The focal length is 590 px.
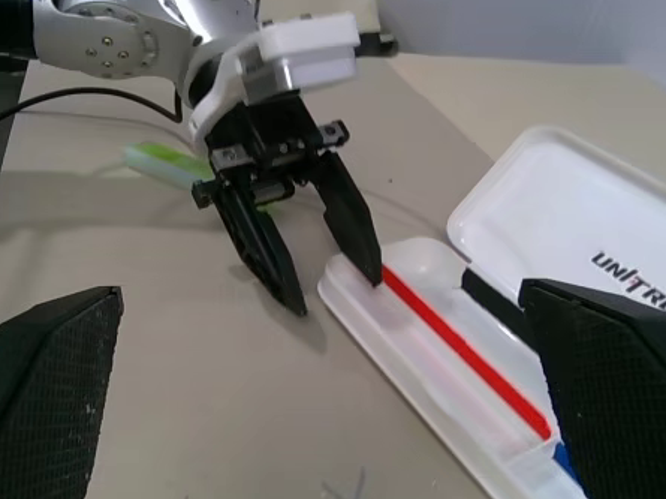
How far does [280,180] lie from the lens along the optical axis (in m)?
0.32

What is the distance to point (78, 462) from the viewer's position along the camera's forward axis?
77 mm

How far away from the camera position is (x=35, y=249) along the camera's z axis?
0.32m

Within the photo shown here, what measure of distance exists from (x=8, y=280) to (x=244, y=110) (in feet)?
0.50

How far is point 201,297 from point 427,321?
120mm

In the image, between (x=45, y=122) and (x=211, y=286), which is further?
(x=45, y=122)

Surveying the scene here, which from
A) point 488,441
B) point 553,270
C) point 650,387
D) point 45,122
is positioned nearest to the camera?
point 650,387

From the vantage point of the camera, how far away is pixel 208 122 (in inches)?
11.43

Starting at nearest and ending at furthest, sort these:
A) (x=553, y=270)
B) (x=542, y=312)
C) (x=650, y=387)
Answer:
(x=650, y=387)
(x=542, y=312)
(x=553, y=270)

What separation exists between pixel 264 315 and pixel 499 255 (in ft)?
0.47

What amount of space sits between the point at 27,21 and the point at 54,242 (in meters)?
0.12

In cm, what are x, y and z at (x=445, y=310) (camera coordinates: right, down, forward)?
(6.2, 3.4, 33.5)

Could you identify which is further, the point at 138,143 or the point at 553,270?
the point at 138,143

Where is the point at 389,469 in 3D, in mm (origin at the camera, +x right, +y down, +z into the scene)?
(23, 91, 244)

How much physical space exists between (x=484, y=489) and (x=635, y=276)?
13.8 cm

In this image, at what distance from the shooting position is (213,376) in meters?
0.27

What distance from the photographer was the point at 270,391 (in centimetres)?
26.8

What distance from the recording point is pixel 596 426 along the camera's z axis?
8.3cm

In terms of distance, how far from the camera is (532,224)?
0.35m

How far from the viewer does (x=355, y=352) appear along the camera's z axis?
0.982 feet

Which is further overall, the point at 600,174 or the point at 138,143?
the point at 138,143

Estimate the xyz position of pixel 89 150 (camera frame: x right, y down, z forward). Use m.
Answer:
(-0.179, -0.073, 0.420)
